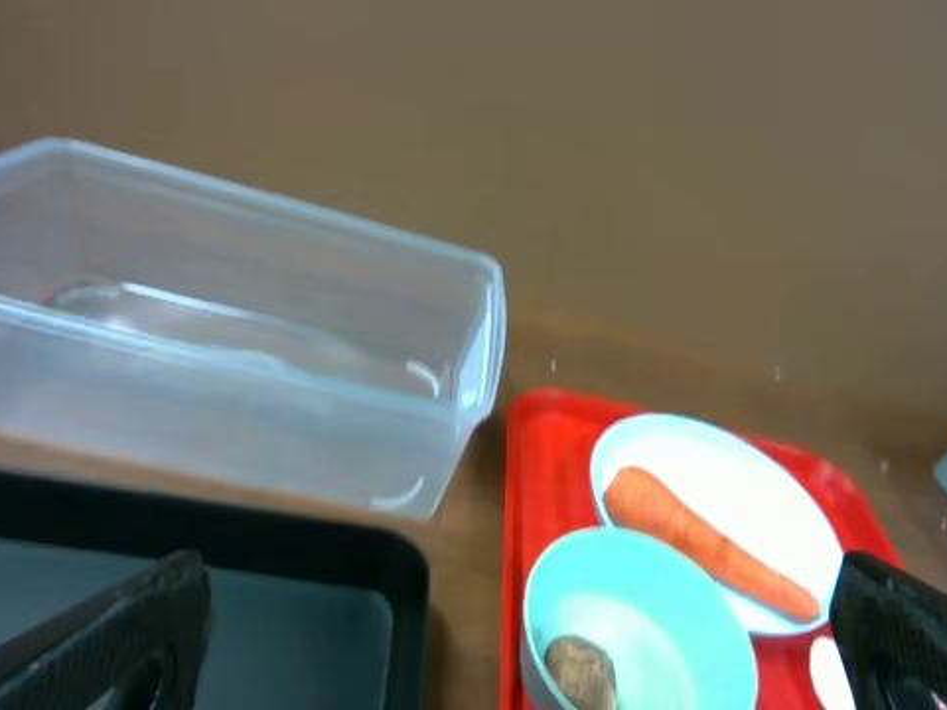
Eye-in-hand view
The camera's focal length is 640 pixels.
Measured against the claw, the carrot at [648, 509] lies right.
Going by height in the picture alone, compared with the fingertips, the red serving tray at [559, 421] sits higher.
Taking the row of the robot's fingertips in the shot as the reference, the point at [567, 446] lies above it.
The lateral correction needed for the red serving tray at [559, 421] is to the right.
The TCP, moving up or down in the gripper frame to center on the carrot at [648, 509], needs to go 18.3 cm down.
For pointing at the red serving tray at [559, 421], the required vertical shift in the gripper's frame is down.
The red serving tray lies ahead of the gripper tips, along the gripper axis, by 34.9 cm.
